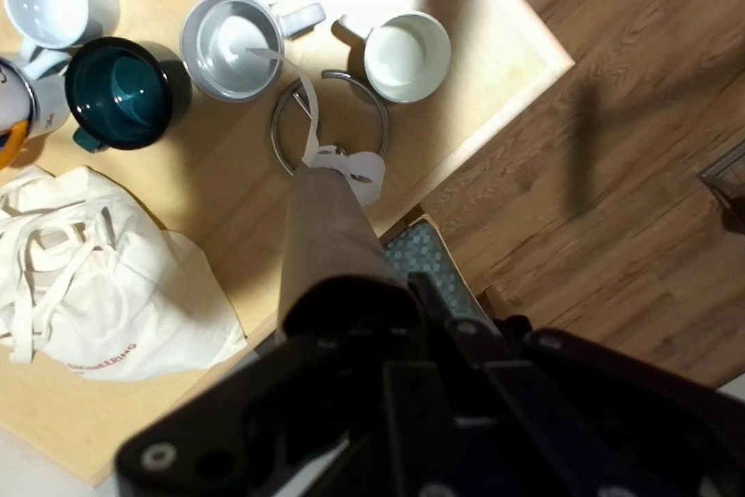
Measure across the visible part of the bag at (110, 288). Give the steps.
True size ≈ 20.9 cm
Edges: (90, 378), (131, 197)
Size in the image = √((131 - 90)² + (378 - 197)²) = 186 px
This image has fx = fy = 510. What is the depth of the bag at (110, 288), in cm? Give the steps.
Distance from the camera = focal length · true size / size in the image = 510 · 20.9 / 186 = 57.3 cm
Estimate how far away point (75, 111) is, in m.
0.485
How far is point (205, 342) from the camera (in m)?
0.608
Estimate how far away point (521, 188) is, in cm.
135.3
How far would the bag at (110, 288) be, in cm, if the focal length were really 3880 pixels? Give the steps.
Distance from the camera = focal length · true size / size in the image = 3880 · 20.9 / 186 = 436.0 cm
